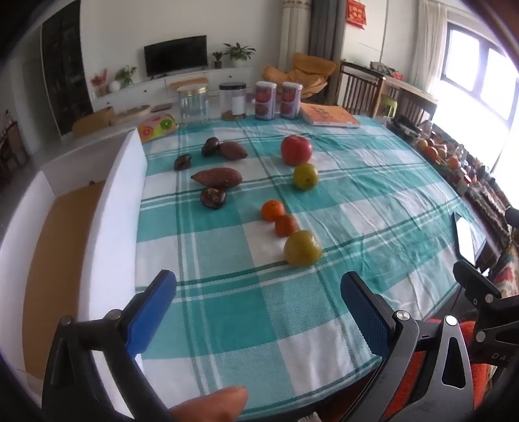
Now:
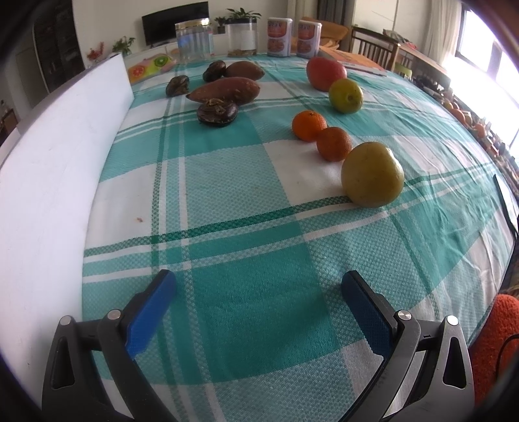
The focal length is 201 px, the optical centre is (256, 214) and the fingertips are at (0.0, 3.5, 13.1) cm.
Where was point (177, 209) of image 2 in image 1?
[193, 267]
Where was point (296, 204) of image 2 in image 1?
[257, 266]
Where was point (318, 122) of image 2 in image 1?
[277, 210]
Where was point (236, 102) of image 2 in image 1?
[226, 189]
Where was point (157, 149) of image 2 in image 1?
[175, 224]
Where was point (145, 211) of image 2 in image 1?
[174, 267]
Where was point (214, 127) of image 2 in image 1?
[212, 209]
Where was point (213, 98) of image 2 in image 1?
[211, 188]
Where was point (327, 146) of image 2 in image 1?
[280, 227]
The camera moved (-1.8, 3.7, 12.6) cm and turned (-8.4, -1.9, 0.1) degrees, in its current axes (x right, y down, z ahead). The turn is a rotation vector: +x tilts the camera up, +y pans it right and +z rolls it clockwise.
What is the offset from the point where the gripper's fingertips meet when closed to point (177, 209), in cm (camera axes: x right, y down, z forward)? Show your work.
Same point in image 1: (193, 267)
Lens distortion: too large to triangulate
Depth ≈ 14.0 cm
Right of the camera ≈ -5.8 cm
Down from the camera ≈ -0.4 cm
Offset = (right, down, depth) - fingertips = (-5.8, -0.4, 14.0) - (0.0, 3.5, 13.1) = (-5.8, -3.9, 0.9) cm
Between the fingers? no
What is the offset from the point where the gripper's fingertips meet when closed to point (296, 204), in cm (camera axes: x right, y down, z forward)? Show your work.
Same point in image 1: (257, 266)
Lens distortion: small
With the camera's turn undone = (257, 266) rotated by (8.4, 1.9, -0.1) degrees = (264, 236)
Parallax in x = 264 - 296 = -32 px
Pixels from centre = 264 - 256 = 8 px
Depth = (focal length * move right - pixels from centre * move ahead) / parallax = (201 * (-1.8) - 8 * 12.6) / (-32) = (-361.8 - 100.8) / (-32) = -462.6 / (-32) = 14.5 cm
Right of the camera = (x - centre x) * depth / focal length = (296 - 256) * 14.5 / 201 = 2.9 cm
Down from the camera = (y - centre y) * depth / focal length = (204 - 214) * 14.5 / 201 = -0.7 cm
Offset = (right, down, depth) - fingertips = (2.9, -0.7, 14.5) - (0.0, 3.5, 13.1) = (2.9, -4.2, 1.4) cm
Between the fingers? no
